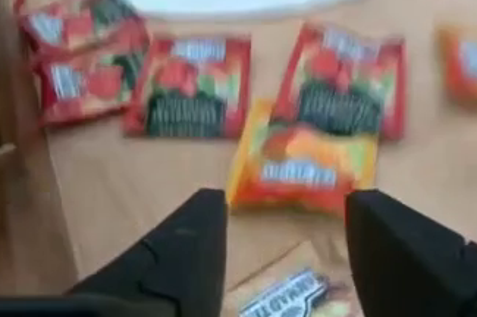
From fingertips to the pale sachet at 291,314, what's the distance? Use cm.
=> 8.2 centimeters away.
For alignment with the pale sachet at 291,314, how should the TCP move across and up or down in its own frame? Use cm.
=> The gripper should go 0.8 centimeters to the right and 7.1 centimeters down.
